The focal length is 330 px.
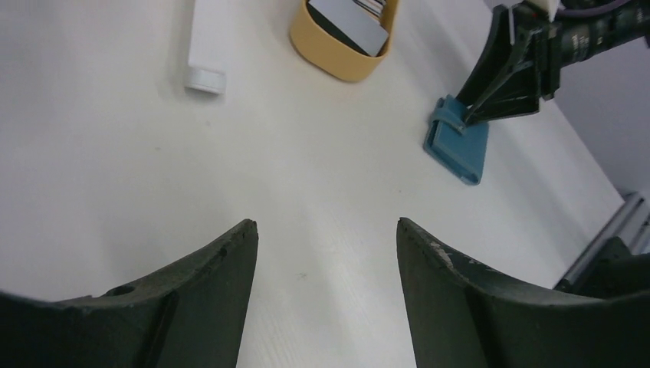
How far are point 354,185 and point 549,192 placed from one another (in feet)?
1.088

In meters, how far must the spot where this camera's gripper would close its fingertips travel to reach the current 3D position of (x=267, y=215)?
0.112

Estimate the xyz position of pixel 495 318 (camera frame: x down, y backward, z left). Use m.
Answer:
(0.024, -0.060, -0.030)

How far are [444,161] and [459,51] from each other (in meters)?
0.240

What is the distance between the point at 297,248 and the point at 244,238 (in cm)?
13.1

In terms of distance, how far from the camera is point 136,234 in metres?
0.205

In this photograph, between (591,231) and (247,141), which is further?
(591,231)

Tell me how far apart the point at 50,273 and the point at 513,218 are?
43.2 centimetres

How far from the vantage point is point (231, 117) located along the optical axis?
272mm

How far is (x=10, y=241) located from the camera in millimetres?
176

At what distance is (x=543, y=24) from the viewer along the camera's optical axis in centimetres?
31.9

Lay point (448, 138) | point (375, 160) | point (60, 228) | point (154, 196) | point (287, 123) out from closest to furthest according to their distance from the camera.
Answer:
point (60, 228)
point (154, 196)
point (287, 123)
point (375, 160)
point (448, 138)

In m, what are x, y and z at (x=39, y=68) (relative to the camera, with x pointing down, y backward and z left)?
(-0.078, -0.219, 0.194)

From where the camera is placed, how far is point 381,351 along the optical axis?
0.249 metres

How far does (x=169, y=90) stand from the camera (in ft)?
0.840

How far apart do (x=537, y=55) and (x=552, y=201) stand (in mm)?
221

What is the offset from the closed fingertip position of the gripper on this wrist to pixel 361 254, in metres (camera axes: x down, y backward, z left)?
(0.040, -0.126, -0.028)

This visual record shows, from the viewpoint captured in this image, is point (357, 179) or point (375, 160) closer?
point (357, 179)

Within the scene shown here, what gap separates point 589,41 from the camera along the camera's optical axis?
33.6 centimetres

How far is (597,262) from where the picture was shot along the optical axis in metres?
0.429

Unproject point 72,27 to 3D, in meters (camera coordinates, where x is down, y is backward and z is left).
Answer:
(-0.115, -0.240, 0.189)

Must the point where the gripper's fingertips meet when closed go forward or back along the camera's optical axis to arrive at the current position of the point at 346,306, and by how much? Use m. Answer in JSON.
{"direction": "forward", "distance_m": 0.101}

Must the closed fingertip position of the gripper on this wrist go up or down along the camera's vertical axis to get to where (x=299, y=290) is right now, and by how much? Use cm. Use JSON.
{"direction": "down", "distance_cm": 5.8}

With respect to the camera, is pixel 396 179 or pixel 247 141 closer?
pixel 247 141

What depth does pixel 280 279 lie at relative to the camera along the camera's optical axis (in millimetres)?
235

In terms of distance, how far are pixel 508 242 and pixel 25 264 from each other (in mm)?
417

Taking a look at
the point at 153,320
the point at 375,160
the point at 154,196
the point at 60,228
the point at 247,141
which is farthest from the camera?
the point at 375,160
